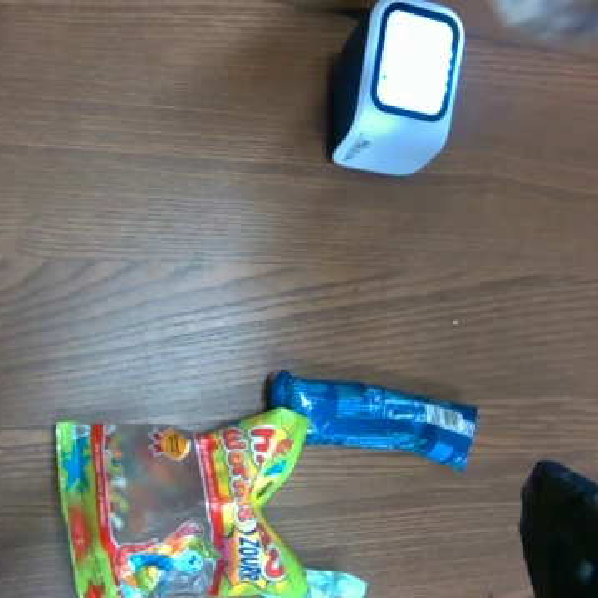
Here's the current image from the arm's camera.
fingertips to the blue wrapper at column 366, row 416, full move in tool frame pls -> right: 10.6 cm; down: 19.3 cm; forward: 26.6 cm
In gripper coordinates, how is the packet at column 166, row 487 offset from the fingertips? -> left: 4.2 cm; down: 20.1 cm; forward: 20.0 cm
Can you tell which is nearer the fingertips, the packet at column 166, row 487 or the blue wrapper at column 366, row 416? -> the packet
